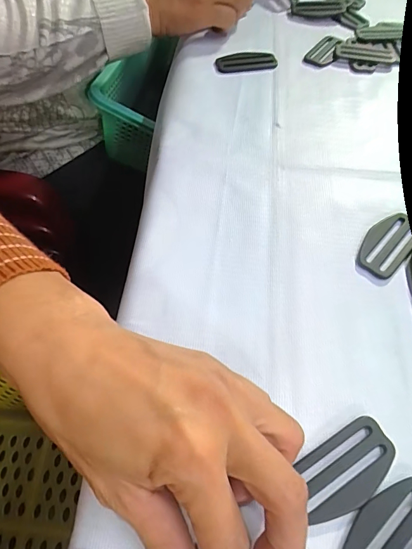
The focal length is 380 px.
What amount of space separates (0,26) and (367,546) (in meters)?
0.43

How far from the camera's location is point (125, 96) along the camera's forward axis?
1.816 ft

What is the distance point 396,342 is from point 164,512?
0.15 m

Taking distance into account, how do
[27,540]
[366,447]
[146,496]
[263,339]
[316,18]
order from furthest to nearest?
[316,18] > [27,540] > [263,339] > [366,447] > [146,496]

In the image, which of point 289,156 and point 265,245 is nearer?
point 265,245

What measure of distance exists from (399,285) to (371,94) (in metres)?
0.23

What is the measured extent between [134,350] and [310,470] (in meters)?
0.10

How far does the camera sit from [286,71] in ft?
1.27

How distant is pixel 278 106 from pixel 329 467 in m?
0.30

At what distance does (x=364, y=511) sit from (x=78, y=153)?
0.50 metres

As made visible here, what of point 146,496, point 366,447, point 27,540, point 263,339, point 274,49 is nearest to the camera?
point 146,496

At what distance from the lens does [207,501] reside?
133mm

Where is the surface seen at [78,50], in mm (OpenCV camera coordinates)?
(-120, -210, 358)

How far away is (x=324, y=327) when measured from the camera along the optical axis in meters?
0.23

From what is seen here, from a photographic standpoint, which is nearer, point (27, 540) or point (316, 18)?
point (27, 540)

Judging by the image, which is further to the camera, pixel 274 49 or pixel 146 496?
pixel 274 49

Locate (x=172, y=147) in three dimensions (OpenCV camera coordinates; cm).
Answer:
(-2.7, -10.2, 30.6)

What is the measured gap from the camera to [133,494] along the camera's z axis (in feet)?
0.48

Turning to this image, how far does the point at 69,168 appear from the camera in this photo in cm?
51.3

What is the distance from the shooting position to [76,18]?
350 millimetres

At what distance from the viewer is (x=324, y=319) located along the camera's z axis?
0.23 m

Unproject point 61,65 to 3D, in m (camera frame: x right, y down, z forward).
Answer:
(-0.137, -0.197, 0.359)

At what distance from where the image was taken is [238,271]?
9.69 inches
